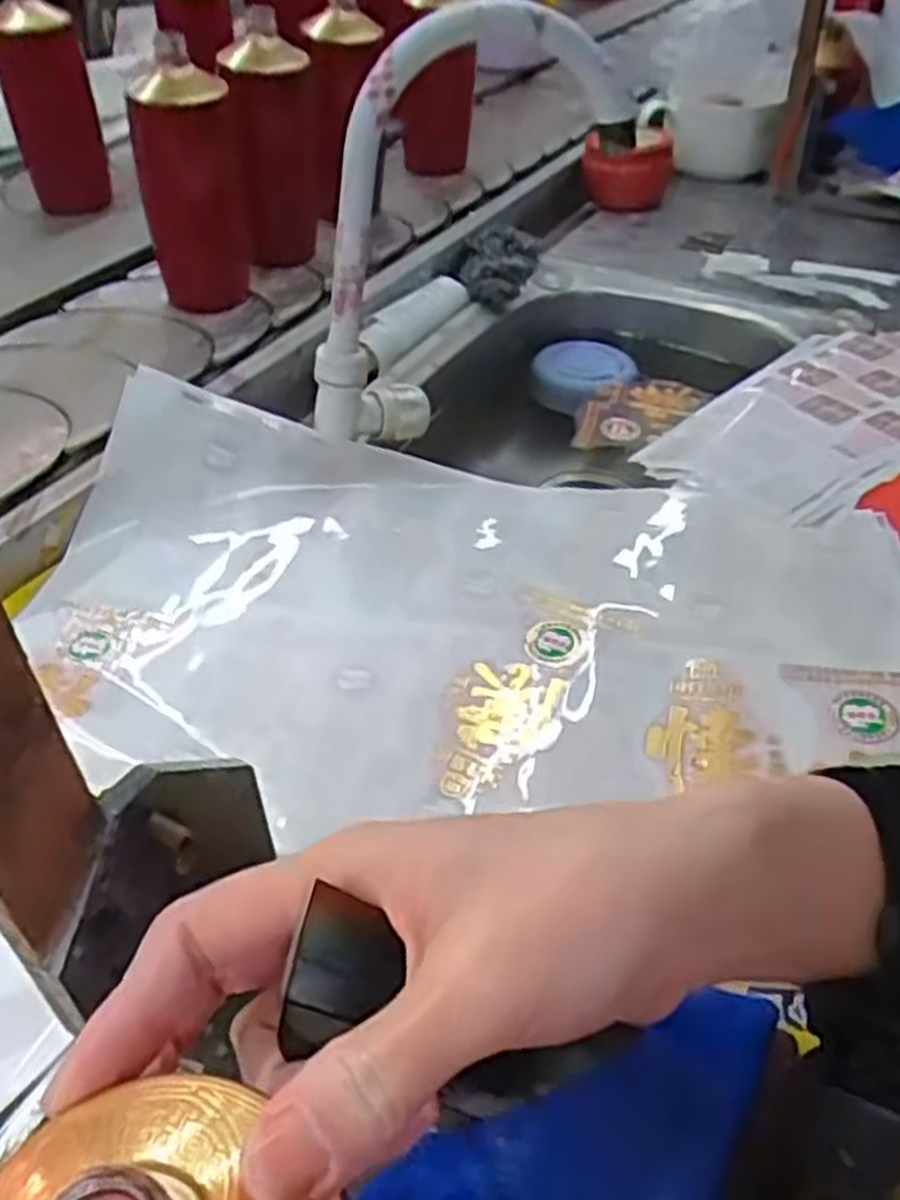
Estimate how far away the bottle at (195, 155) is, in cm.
77.7
